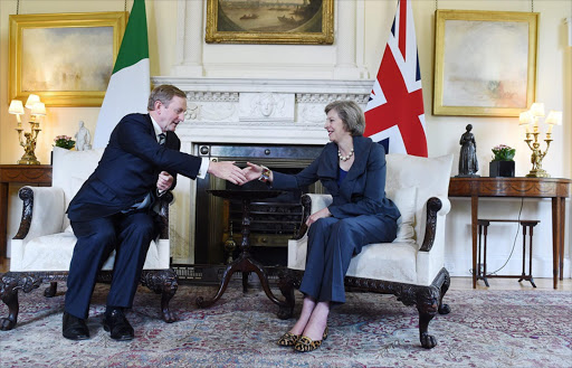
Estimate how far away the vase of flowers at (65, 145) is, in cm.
424.6
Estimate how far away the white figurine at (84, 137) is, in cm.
423.4
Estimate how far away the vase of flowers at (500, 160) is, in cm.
399.4
